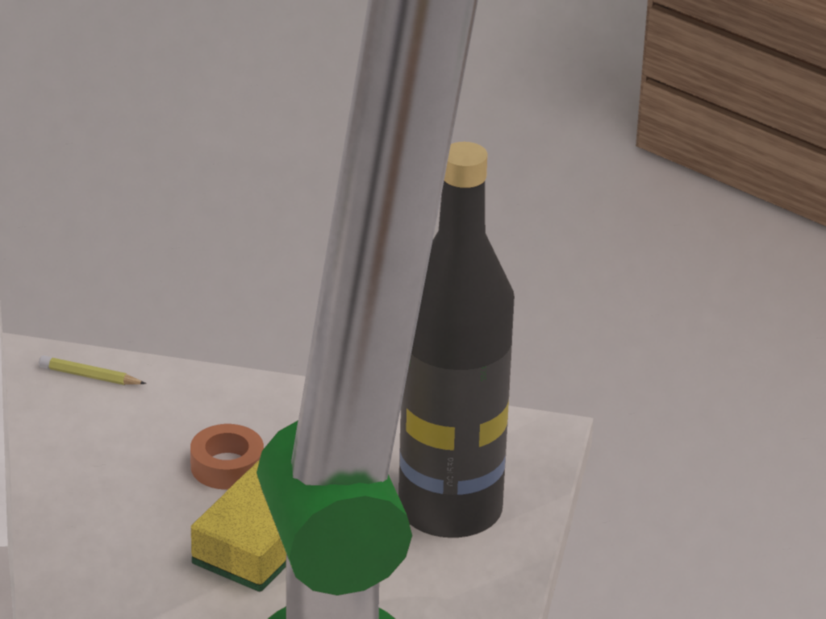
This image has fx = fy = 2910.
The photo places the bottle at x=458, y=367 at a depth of 199 cm.
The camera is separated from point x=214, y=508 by 204 cm.
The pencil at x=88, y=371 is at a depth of 221 cm.
